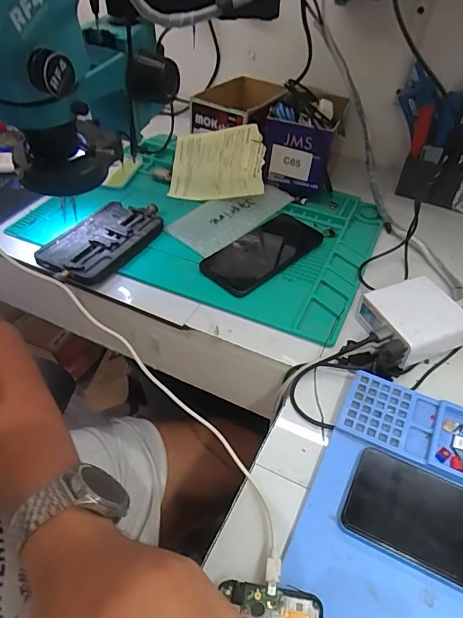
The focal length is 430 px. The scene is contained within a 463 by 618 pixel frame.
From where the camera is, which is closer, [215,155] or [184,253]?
[184,253]

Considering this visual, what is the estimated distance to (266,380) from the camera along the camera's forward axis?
1.566 ft

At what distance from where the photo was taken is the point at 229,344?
0.464 meters

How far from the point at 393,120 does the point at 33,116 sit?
1.765ft

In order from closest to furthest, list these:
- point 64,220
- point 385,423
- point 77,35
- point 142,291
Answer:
point 385,423 < point 77,35 < point 142,291 < point 64,220

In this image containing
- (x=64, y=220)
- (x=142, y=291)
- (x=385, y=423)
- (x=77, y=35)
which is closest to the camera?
(x=385, y=423)

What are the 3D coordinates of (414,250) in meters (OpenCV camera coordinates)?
(0.253, -0.081, 0.586)

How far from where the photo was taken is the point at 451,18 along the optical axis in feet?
1.615

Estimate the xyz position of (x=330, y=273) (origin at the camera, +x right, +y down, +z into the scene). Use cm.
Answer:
(12.6, -4.4, 54.1)

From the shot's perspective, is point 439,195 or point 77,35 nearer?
point 77,35

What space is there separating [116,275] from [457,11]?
48.1cm

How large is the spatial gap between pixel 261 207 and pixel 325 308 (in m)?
0.191

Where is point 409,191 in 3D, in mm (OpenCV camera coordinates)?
(280, -182, 671)

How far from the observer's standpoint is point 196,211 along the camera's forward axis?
24.21 inches

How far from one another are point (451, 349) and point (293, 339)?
0.555 ft

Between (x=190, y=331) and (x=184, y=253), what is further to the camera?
(x=184, y=253)

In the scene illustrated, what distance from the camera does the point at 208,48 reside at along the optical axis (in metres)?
0.743

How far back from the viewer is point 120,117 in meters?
0.534

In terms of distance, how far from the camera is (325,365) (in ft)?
1.443

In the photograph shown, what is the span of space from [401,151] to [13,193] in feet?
1.982

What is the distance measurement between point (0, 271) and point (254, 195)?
0.353m

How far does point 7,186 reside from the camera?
667mm

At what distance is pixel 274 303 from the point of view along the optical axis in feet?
1.639
